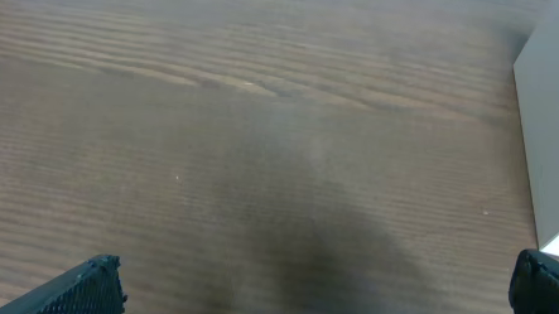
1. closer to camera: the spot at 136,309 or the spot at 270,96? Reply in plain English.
Of the spot at 136,309 and the spot at 270,96, nearest the camera position is the spot at 136,309.
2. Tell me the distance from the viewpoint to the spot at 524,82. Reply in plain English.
The spot at 524,82 lies at roughly 12.5 inches from the camera.
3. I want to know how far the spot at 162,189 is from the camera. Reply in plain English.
From the viewpoint of this photo, the spot at 162,189 is 10.2 inches away.
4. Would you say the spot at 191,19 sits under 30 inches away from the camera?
Yes
